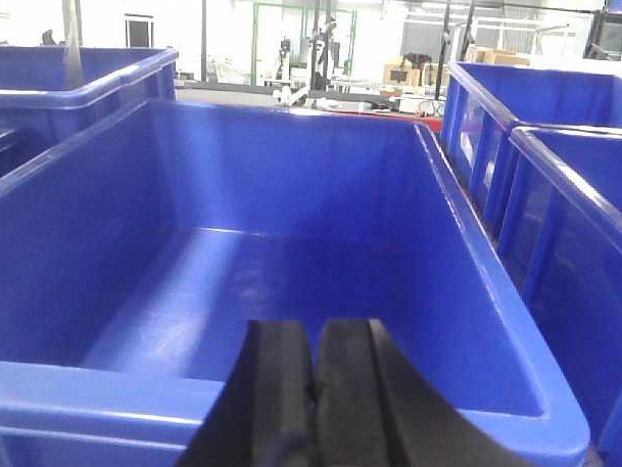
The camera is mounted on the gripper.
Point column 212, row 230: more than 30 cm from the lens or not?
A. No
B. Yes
B.
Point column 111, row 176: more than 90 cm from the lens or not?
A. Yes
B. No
B.
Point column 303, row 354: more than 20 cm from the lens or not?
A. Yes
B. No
B.
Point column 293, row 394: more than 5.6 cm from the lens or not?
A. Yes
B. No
A.
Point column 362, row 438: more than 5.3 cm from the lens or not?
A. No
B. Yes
B.
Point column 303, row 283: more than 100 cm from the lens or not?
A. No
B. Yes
A.
